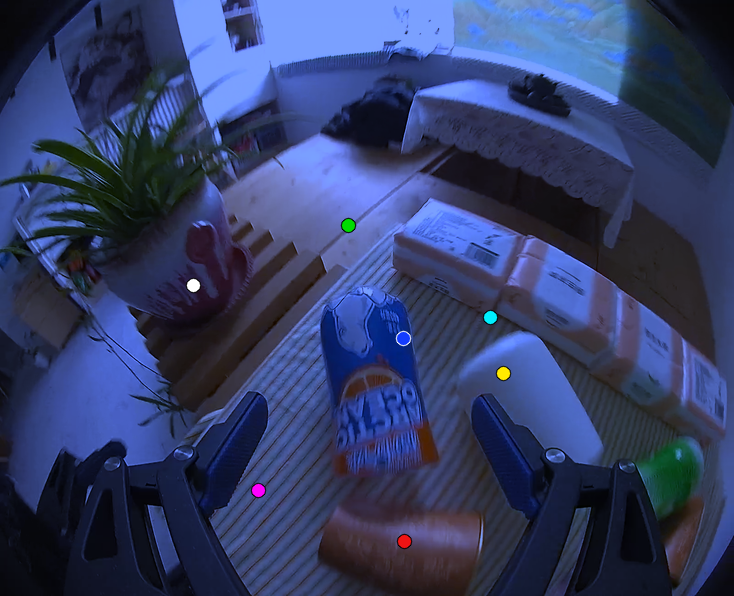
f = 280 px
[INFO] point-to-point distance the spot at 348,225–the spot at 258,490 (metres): 0.76
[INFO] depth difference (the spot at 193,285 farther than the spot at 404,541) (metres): 0.13
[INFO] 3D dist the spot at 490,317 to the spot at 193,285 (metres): 0.29
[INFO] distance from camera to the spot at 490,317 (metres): 0.25
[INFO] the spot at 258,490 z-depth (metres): 0.18
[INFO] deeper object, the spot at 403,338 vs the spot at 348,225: spot at 348,225
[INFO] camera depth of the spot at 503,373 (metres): 0.15
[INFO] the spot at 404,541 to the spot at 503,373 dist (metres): 0.11
